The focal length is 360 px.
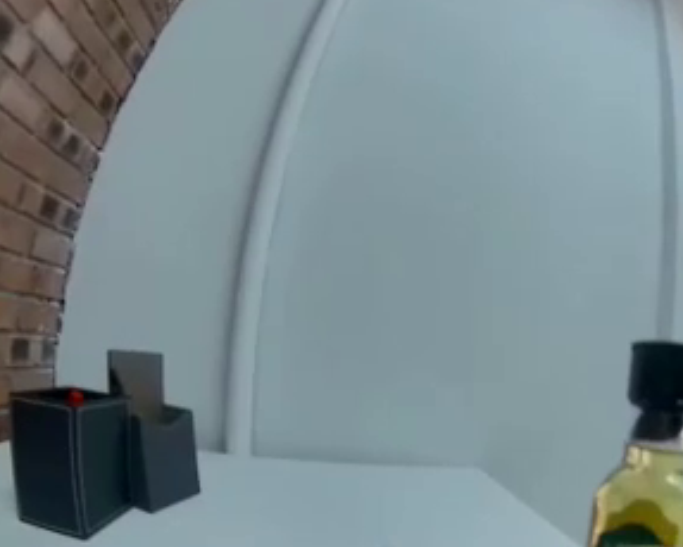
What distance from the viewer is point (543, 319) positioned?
24.13 inches

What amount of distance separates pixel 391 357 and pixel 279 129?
1.527 ft

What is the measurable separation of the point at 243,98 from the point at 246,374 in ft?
1.705

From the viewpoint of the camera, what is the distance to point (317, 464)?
547 mm

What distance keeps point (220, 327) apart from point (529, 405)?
22.86 inches

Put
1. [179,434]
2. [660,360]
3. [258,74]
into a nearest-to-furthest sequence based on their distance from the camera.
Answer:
[660,360], [179,434], [258,74]

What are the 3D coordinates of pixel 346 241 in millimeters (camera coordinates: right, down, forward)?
(8, -57, 673)

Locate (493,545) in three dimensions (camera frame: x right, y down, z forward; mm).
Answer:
(140, 282, 276)

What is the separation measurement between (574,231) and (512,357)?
0.308 metres

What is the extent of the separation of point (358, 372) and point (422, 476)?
0.694 feet

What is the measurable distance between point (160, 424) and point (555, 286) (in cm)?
67.9

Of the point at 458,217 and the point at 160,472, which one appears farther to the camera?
the point at 458,217

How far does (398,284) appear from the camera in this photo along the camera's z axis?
0.648 meters

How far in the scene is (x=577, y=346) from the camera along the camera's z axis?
594 mm

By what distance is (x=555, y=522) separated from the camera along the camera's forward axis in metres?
0.509

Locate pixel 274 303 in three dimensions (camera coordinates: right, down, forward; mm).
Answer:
(-115, 49, 657)

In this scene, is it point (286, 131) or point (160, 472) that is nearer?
point (160, 472)

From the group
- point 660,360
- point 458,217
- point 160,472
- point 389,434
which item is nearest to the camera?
point 660,360

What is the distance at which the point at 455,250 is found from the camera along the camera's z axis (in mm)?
655

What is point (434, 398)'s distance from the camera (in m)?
0.595

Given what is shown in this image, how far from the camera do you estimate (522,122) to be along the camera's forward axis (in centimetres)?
71.5

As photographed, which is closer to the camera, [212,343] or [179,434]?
[179,434]

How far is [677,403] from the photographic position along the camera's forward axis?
9.8 centimetres
